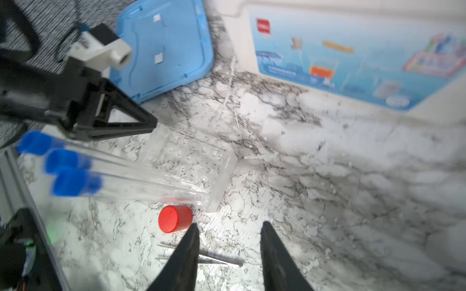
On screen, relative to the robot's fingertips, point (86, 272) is lower.
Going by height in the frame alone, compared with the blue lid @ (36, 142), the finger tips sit lower.
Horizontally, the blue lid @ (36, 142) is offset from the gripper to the left.
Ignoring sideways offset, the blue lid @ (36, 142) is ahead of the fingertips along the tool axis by 0.039 m.
